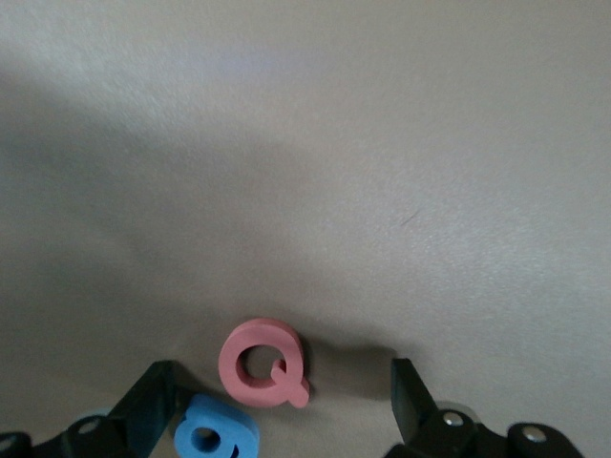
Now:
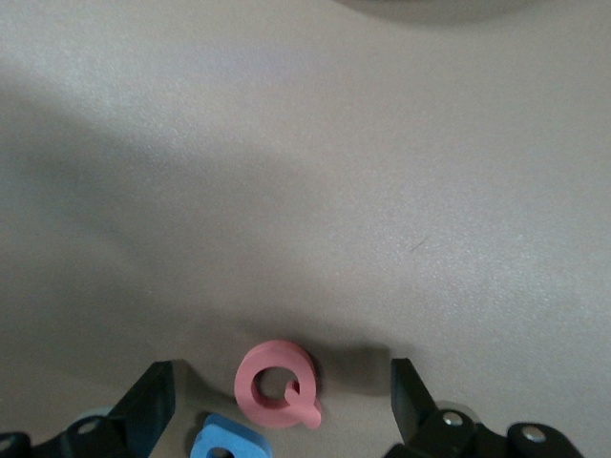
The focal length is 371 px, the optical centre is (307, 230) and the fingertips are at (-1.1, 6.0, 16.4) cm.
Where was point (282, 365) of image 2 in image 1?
[268, 343]
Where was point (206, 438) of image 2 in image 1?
[191, 418]
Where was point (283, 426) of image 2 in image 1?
[269, 406]
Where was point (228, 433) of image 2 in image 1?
[213, 413]
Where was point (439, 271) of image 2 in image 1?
[431, 246]
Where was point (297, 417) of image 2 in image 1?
[283, 396]
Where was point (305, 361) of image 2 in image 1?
[292, 339]
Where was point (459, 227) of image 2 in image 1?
[452, 200]
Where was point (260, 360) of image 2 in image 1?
[245, 337]
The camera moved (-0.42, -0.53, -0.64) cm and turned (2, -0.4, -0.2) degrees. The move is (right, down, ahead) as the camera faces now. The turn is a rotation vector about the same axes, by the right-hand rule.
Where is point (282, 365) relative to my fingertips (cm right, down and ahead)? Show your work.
Match in image 1: (268, 343)
Lens distortion: small
Without the rotation = (268, 343) rotated by (-2, 0.4, 0.2) degrees = (270, 357)
Parallax in x = 270 - 282 = -12 px
Pixels from centre = 270 - 307 = -37 px
Depth = (focal length * move right - pixels from centre * move ahead) / parallax = (371 * (-0.42) - (-37) * (-0.64)) / (-12) = (-155.82 - 23.68) / (-12) = -179.5 / (-12) = 15.0 cm
Right of the camera = (x - centre x) * depth / focal length = (282 - 307) * 15.0 / 371 = -1.0 cm
Down from the camera = (y - centre y) * depth / focal length = (365 - 230) * 15.0 / 371 = 5.5 cm
Offset = (right, down, depth) - fingertips = (-1.0, 5.5, 15.0) - (-1.1, 6.0, 16.4) = (0.1, -0.5, -1.4) cm
Would closing now pinch that exact spot? yes
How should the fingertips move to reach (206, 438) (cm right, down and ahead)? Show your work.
Match in image 1: (191, 418)
Lens distortion: small
Without the rotation = (191, 418) rotated by (-2, 0.4, 0.2) degrees = (191, 434)
Parallax in x = 191 - 206 = -15 px
Pixels from centre = 191 - 307 = -116 px
Depth = (focal length * move right - pixels from centre * move ahead) / parallax = (371 * (-0.42) - (-116) * (-0.64)) / (-15) = (-155.82 - 74.24) / (-15) = -230.06 / (-15) = 15.3 cm
Right of the camera = (x - centre x) * depth / focal length = (206 - 307) * 15.3 / 371 = -4.2 cm
Down from the camera = (y - centre y) * depth / focal length = (438 - 230) * 15.3 / 371 = 8.6 cm
Offset = (right, down, depth) - fingertips = (-4.2, 8.6, 15.3) - (-1.1, 6.0, 16.4) = (-3.1, 2.6, -1.1) cm
Would closing now pinch that exact spot? no
